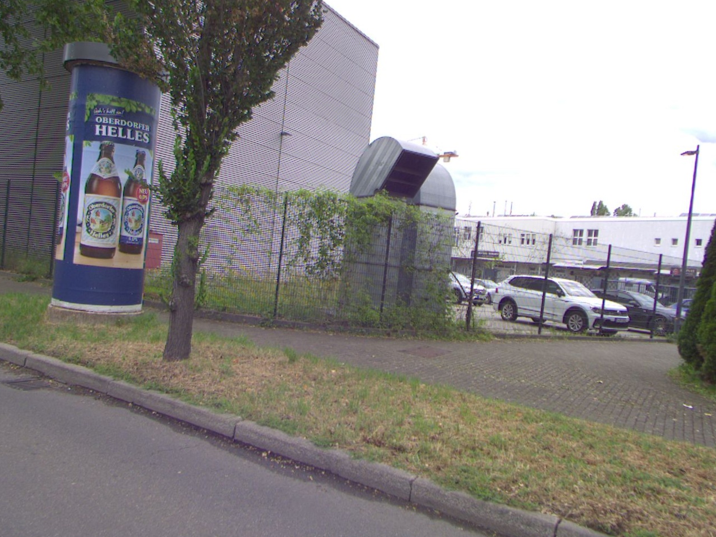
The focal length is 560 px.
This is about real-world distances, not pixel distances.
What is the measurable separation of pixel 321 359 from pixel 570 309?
9.72 m

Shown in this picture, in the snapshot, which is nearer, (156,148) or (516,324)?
(156,148)

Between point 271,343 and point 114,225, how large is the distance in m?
3.13

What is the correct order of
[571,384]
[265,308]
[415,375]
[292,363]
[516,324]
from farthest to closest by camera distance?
1. [516,324]
2. [265,308]
3. [571,384]
4. [415,375]
5. [292,363]

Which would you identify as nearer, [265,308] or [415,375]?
[415,375]

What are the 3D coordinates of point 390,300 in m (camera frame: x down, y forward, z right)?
(0.67, 12.10, 0.71)

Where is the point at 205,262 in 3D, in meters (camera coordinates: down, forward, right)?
(-0.07, 6.73, -1.85)

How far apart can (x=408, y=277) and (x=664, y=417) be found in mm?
6147

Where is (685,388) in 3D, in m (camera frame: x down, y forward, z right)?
(2.01, 9.67, 5.69)

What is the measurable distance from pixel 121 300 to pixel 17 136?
16.5m

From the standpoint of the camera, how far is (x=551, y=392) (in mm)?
7973

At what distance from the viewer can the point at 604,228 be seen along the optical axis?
237ft

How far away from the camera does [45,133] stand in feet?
66.6

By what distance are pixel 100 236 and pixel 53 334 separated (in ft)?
5.24

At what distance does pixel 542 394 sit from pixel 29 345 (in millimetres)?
6898

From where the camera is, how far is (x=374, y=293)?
1242 cm

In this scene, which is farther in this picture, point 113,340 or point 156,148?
point 156,148

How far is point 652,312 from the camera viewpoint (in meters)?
17.0

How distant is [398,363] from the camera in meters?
8.98

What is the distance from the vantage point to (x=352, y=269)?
11.7 metres

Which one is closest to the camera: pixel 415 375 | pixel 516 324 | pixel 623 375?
pixel 415 375

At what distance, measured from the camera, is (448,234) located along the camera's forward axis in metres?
12.7

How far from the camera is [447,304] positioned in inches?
495
